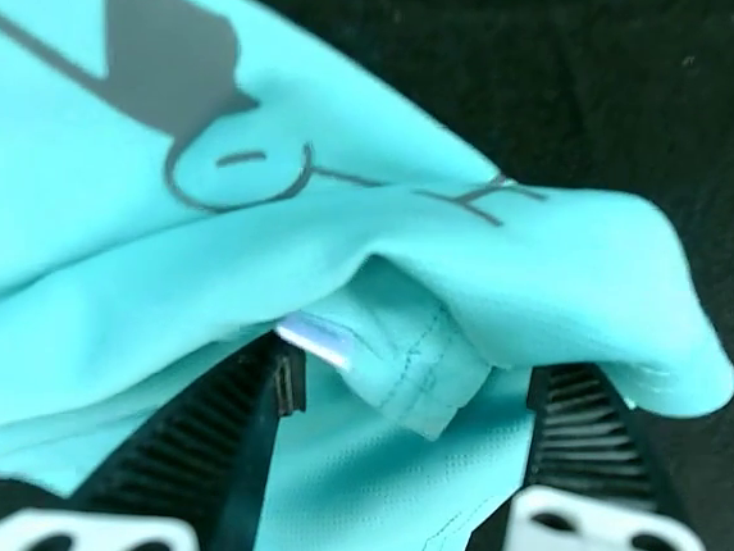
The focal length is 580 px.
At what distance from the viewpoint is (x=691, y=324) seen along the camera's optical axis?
109mm

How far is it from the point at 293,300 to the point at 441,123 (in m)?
0.05

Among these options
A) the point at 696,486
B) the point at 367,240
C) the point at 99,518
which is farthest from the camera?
the point at 696,486

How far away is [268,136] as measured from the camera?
0.11 metres

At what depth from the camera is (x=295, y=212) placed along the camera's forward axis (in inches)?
4.54

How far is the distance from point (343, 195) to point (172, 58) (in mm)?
41

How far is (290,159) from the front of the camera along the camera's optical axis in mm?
115

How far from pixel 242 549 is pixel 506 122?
0.09 m

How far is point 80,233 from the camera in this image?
0.397 ft

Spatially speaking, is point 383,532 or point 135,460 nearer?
point 135,460

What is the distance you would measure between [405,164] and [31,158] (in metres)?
0.07

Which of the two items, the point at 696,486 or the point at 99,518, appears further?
the point at 696,486

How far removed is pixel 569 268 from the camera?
10.5 cm

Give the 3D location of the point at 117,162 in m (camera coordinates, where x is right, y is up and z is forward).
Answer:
(-0.050, 0.023, 0.115)

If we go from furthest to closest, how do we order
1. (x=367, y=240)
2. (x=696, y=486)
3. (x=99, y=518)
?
(x=696, y=486) > (x=367, y=240) > (x=99, y=518)

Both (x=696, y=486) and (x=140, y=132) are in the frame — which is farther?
(x=696, y=486)

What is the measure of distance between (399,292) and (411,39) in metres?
0.05

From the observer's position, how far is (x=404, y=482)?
0.14 m

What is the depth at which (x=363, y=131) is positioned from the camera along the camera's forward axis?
0.11m

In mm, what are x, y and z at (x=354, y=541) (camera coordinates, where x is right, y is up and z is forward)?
(-3, -65, 145)

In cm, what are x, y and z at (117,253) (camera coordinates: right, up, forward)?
(-5.2, 0.5, 11.9)

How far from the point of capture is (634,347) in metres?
0.11

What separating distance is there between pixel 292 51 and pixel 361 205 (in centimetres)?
3.1
